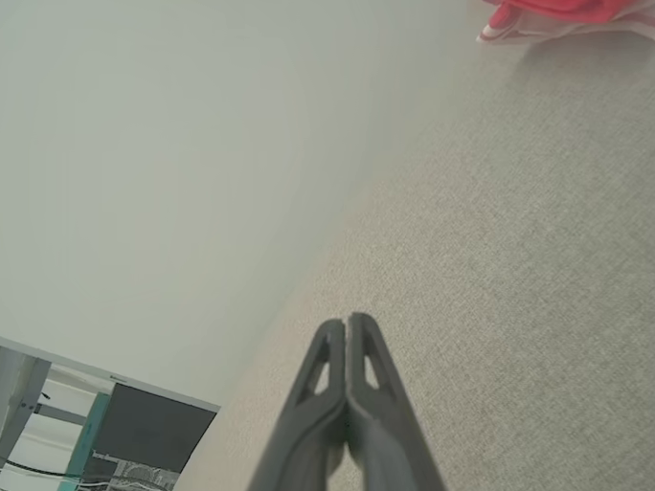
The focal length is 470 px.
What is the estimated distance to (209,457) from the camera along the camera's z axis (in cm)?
52.8

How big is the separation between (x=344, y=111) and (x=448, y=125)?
43.3 centimetres

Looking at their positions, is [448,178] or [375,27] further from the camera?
[375,27]

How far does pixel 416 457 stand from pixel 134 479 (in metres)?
1.86

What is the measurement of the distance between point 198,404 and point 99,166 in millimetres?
567

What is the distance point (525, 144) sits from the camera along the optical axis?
256 mm

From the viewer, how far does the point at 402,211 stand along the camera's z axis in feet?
1.16

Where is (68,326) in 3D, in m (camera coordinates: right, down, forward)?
(-0.508, 0.161, 0.926)

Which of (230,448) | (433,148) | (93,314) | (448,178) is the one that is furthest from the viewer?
(93,314)

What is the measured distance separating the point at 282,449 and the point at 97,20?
0.77 metres

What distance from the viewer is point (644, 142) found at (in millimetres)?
189

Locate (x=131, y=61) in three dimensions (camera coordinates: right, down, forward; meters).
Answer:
(-0.282, -0.263, 0.712)

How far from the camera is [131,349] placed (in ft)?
3.17

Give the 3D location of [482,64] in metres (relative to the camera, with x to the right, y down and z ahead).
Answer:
(0.114, -0.132, 0.355)

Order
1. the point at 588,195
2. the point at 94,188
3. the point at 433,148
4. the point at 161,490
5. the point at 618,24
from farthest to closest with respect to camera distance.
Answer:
the point at 161,490
the point at 94,188
the point at 433,148
the point at 618,24
the point at 588,195

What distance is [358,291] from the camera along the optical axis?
1.163 ft

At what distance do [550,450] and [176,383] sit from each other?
975mm

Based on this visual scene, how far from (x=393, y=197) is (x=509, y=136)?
0.419ft

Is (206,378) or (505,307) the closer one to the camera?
(505,307)

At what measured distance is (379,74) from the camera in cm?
74.3

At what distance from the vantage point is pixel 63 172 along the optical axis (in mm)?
780

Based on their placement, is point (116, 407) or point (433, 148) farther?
point (116, 407)

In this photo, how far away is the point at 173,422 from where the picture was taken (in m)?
1.88
